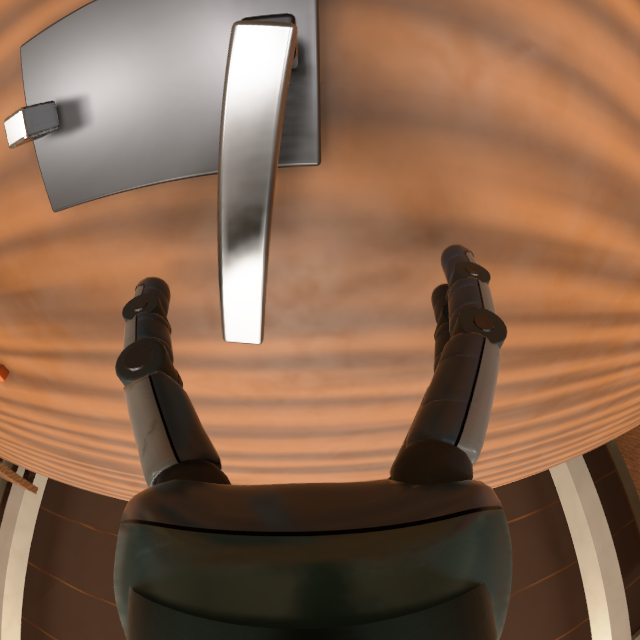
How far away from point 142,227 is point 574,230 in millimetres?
239

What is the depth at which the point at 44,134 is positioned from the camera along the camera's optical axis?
67mm

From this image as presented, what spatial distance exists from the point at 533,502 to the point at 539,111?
11.893 ft

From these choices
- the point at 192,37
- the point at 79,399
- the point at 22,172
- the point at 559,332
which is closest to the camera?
the point at 192,37

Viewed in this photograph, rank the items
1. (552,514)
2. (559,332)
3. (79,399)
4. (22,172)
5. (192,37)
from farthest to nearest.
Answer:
(552,514) > (79,399) > (559,332) > (22,172) > (192,37)

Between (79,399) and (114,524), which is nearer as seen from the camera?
(79,399)

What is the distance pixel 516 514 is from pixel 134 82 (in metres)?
3.576

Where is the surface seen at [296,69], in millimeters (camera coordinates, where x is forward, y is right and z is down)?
(76, -8, -84)

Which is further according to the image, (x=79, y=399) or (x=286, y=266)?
(x=79, y=399)

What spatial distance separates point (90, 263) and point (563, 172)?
10.26 inches

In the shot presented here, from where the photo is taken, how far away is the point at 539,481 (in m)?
2.339

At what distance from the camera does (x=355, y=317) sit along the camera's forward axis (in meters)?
0.166

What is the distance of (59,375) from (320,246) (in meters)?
0.257

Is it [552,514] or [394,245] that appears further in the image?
[552,514]

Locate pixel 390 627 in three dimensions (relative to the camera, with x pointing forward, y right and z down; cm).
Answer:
(1.8, 0.7, 3.1)

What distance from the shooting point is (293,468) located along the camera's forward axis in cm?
31.6

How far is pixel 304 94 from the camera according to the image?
0.269 ft

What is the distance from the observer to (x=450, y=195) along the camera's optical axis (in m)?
0.120

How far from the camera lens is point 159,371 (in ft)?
0.239

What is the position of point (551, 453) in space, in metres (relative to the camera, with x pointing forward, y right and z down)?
(0.437, 0.471, 0.271)

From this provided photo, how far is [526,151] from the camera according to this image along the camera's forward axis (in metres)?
0.102

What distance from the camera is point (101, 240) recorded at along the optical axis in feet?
0.402

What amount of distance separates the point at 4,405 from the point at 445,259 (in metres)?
0.544
